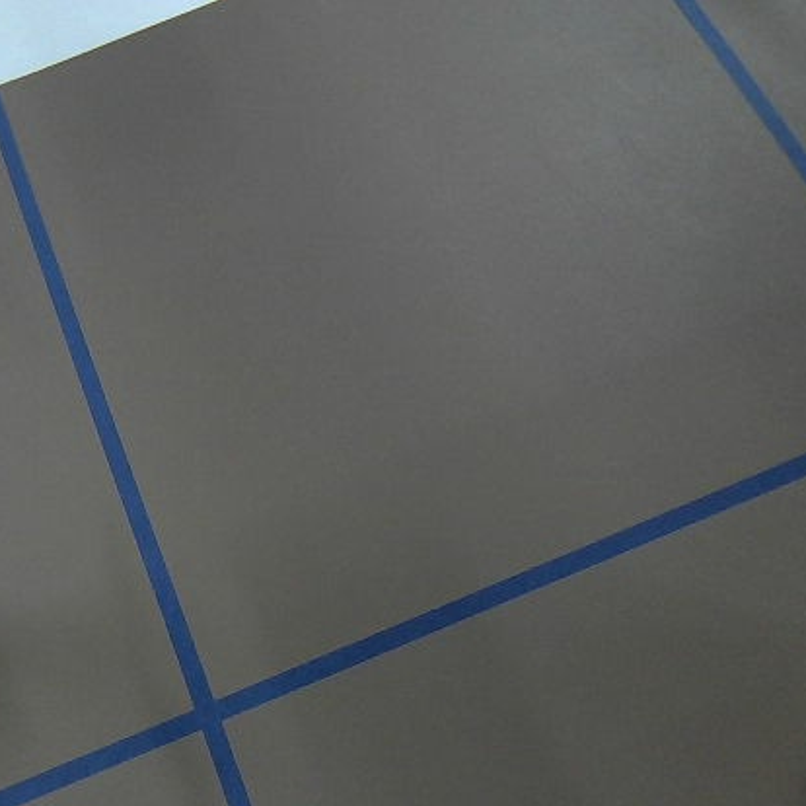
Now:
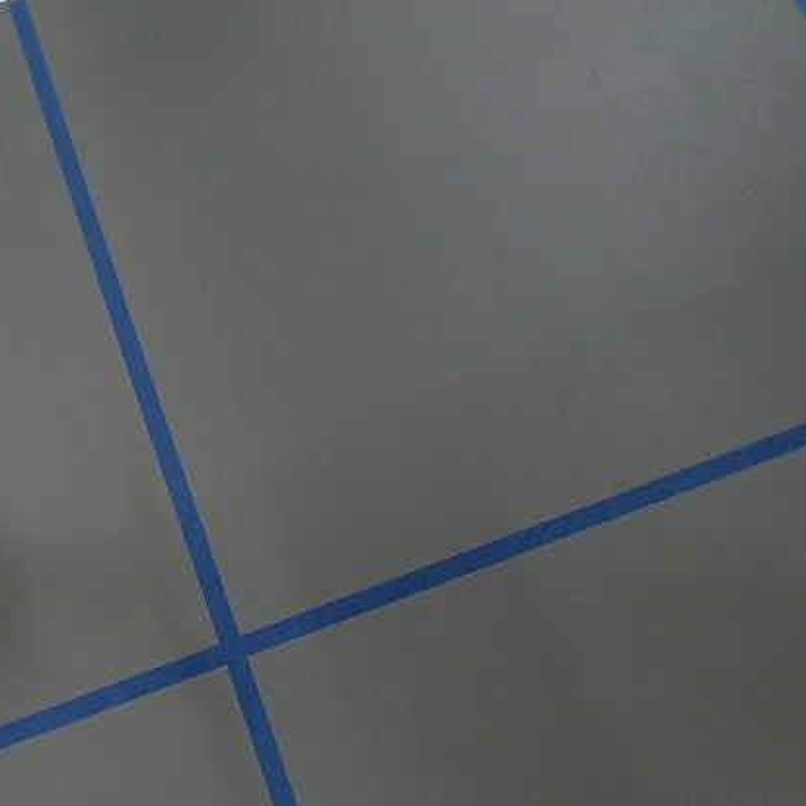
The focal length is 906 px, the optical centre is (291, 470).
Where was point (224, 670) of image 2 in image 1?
[200, 735]
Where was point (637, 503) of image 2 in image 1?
[592, 559]
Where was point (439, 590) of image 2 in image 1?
[404, 650]
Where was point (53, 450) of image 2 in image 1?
[32, 525]
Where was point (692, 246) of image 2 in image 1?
[636, 309]
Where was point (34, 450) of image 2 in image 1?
[13, 525]
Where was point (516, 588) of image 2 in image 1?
[479, 646]
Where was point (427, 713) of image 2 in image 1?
[396, 771]
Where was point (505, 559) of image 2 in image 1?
[467, 618]
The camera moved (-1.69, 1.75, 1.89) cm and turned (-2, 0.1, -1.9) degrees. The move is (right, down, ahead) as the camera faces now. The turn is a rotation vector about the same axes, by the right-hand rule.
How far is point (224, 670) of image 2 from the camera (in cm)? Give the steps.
Match in image 1: (200, 735)
Lens distortion: small
With the camera's turn undone = (200, 735) rotated by (2, -0.1, 1.9) degrees = (191, 698)
Parallax in x = 191 - 224 = -33 px
Pixels from centre = 191 - 291 = -100 px
Depth = (focal length * move right - pixels from centre * move ahead) / parallax = (906 * (-1.69) - (-100) * 1.89) / (-33) = (-1531.14 - (-189)) / (-33) = -1342.14 / (-33) = 40.7 cm
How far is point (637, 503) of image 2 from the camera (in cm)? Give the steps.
Match in image 1: (592, 559)
Lens distortion: small
With the camera's turn undone = (592, 559) rotated by (2, -0.1, 1.9) degrees = (587, 537)
Parallax in x = 587 - 637 = -50 px
Pixels from centre = 587 - 291 = 296 px
Depth = (focal length * move right - pixels from centre * move ahead) / parallax = (906 * (-1.69) - 296 * 1.89) / (-50) = (-1531.14 - 559.44) / (-50) = -2090.58 / (-50) = 41.8 cm
